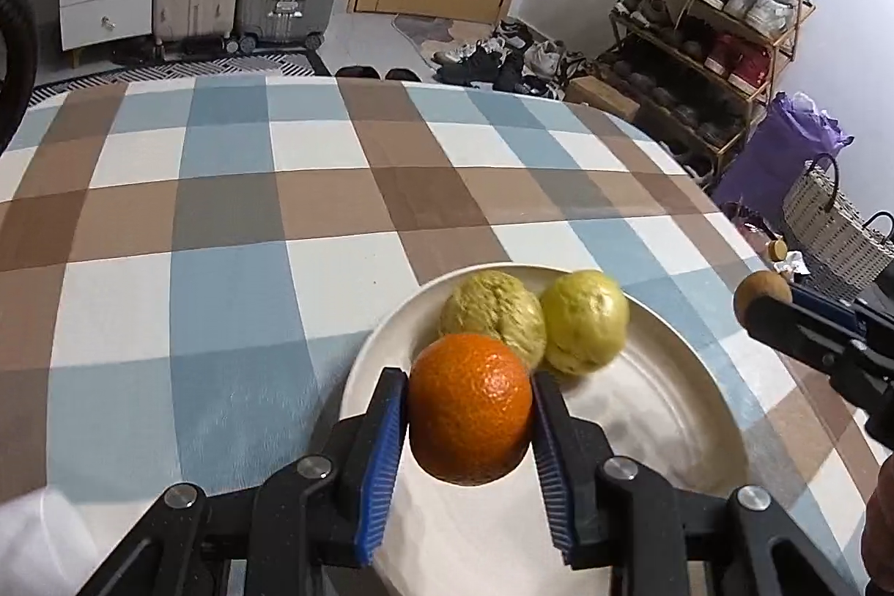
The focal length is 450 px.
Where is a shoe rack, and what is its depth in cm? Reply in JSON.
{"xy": [681, 6], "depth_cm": 136.8}
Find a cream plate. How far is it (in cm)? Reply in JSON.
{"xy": [473, 561], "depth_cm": 14.6}
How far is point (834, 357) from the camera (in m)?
0.121
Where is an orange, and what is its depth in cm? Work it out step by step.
Position in the image: (469, 383)
Opposite edges: (409, 409), (530, 409)
Size in pixels = 530 - 409 = 121 px
Actual size ≈ 3.0 cm
Depth = focal length * actual size / size in pixels = 450 * 3.0 / 121 = 11.2 cm
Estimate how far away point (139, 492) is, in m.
0.122
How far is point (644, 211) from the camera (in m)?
0.378
